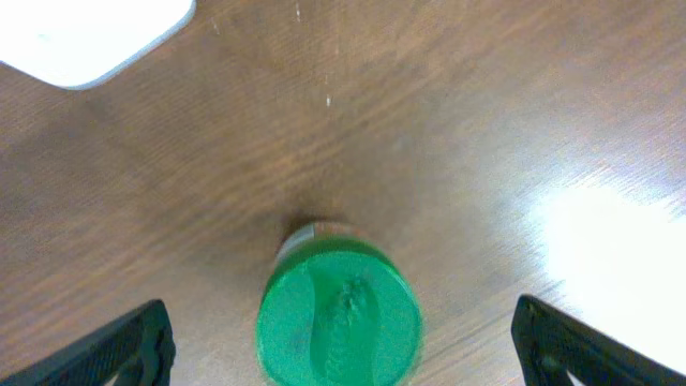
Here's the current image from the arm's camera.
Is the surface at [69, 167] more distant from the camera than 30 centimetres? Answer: No.
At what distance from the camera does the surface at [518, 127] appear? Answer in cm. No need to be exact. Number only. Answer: 22
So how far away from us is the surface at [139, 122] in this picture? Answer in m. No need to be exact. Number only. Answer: 0.20
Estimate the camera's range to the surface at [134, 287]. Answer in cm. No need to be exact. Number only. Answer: 21
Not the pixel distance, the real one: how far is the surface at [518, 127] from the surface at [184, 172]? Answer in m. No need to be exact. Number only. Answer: 0.21
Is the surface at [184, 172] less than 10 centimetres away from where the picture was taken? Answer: No.
